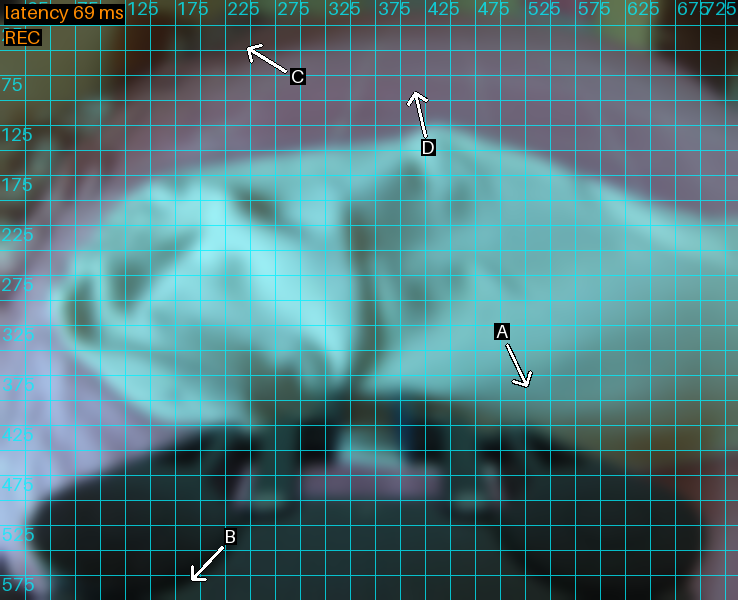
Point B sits 0.038 m from the camera.
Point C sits 0.666 m from the camera.
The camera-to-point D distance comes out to 0.339 m.
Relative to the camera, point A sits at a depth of 0.151 m.
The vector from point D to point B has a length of 0.439 m.
